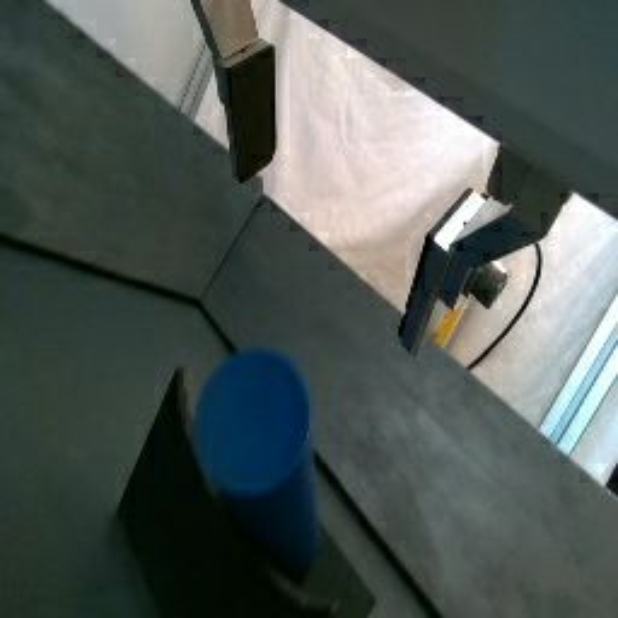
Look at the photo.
Based on this photo, what's the distance between the spot at pixel x=563, y=414 and the spot at pixel x=353, y=537 (mm)?
Answer:
Approximately 297 mm.
distance camera the spot at pixel x=503, y=587
Give it in mm.
Answer:
Its depth is about 331 mm.
how far away is the spot at pixel x=353, y=537 from the camera in this shot
Give it in mm.
Answer:
Close to 346 mm.
